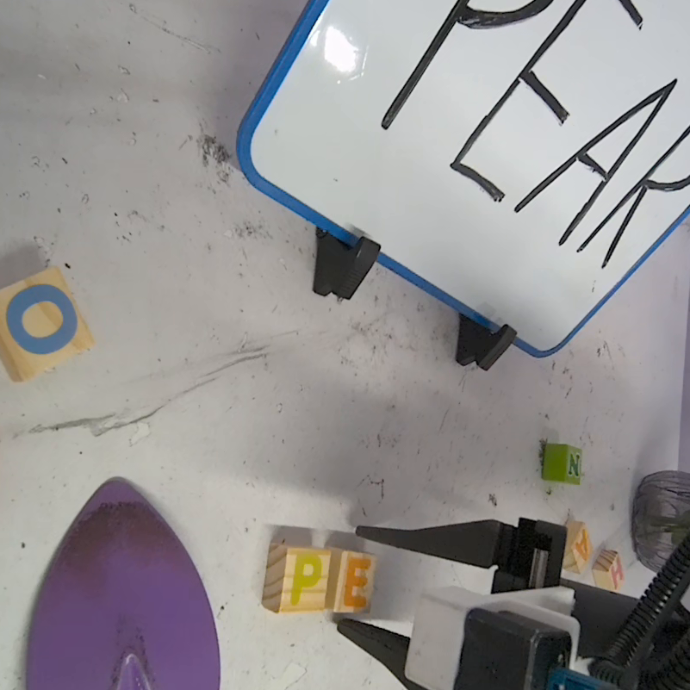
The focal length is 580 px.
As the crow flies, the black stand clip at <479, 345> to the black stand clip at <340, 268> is 13.8 centimetres.
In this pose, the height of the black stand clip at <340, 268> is 3.5 centimetres.
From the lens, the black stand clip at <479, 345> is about 38.8 centimetres away.
